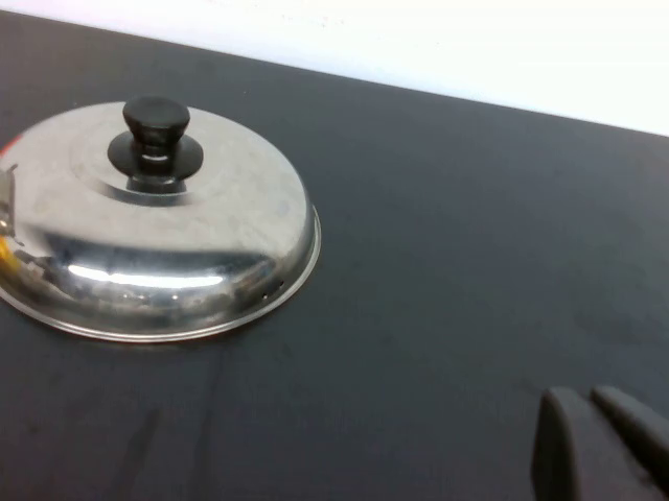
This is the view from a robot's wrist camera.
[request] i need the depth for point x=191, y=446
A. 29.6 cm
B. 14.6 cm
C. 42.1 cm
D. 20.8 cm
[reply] A.
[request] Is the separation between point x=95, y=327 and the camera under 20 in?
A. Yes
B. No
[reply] A.
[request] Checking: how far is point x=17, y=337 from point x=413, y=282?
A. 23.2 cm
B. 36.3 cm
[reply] A.
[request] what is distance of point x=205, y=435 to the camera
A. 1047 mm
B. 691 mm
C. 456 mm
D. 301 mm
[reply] D.
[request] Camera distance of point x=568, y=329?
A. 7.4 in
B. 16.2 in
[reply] B.
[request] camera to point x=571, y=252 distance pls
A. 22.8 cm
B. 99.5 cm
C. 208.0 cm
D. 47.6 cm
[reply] D.
